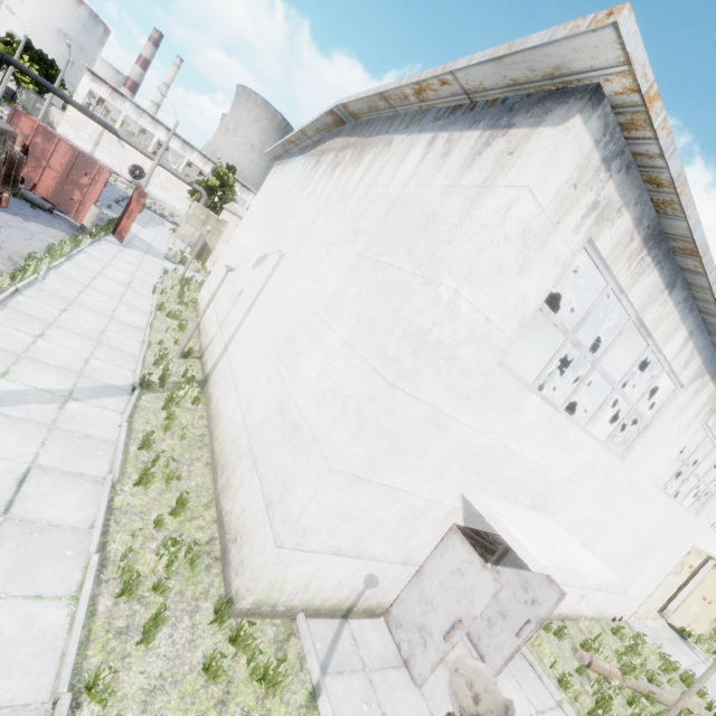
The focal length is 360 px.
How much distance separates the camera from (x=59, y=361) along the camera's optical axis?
24.9 feet

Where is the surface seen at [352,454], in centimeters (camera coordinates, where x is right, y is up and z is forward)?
(-7, -125, 464)

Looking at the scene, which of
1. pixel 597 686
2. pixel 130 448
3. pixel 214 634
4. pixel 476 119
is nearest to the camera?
pixel 214 634

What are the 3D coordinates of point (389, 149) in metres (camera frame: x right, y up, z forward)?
(0.67, 4.37, 7.50)

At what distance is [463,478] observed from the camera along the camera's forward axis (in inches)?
231

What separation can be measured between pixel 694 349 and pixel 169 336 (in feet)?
46.6

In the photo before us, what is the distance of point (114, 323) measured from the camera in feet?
35.1

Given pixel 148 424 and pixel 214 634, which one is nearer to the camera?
pixel 214 634

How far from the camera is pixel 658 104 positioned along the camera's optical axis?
383cm

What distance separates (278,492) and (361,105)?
30.2 feet

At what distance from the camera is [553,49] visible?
12.9 feet

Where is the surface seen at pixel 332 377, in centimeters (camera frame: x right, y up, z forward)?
(-38, -30, 545)

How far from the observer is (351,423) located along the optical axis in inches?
183

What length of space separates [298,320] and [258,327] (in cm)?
210

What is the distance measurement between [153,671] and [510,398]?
18.4ft

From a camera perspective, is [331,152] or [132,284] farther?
[132,284]

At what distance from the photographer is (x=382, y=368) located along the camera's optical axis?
4652mm

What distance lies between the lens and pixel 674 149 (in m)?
4.20

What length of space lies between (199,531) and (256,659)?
208 centimetres

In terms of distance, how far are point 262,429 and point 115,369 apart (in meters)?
4.70

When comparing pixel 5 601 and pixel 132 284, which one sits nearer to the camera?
pixel 5 601

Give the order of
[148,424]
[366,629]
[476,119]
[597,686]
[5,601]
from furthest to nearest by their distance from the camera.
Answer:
[597,686] > [148,424] > [366,629] > [476,119] > [5,601]

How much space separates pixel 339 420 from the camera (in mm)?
4875
